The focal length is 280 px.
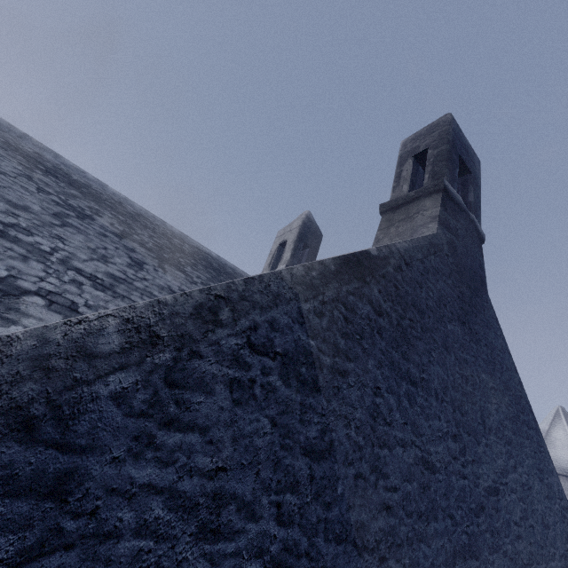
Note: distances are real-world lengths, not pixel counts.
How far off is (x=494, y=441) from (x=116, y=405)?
535 centimetres

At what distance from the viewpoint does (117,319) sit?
1494mm

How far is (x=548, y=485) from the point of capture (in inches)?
202

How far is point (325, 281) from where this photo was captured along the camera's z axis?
99.8 inches

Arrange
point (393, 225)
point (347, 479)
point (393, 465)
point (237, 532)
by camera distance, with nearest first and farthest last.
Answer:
point (237, 532) → point (347, 479) → point (393, 465) → point (393, 225)

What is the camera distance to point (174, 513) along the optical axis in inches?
57.6

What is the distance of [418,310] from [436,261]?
3.51 ft

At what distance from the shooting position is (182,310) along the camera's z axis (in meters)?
1.71

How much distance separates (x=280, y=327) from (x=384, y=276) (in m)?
1.65

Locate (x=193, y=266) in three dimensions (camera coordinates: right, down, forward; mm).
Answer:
(-2301, -442, 7254)

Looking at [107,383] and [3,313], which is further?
[3,313]

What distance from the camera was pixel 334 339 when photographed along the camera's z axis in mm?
2475

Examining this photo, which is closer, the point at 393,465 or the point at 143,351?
the point at 143,351

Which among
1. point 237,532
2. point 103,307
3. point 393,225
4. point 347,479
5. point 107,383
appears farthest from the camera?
point 393,225

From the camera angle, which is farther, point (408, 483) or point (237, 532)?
point (408, 483)

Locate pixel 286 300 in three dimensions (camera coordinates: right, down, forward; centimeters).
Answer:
(2, 13, 218)

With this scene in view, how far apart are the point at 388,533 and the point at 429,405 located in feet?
4.66

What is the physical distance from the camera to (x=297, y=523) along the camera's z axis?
6.38ft

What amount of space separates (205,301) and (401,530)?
9.45ft

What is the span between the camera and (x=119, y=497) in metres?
1.33

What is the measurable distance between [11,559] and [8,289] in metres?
3.16

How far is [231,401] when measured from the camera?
1.76 metres

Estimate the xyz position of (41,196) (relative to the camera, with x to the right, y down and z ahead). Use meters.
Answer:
(-4.41, -1.59, 5.16)
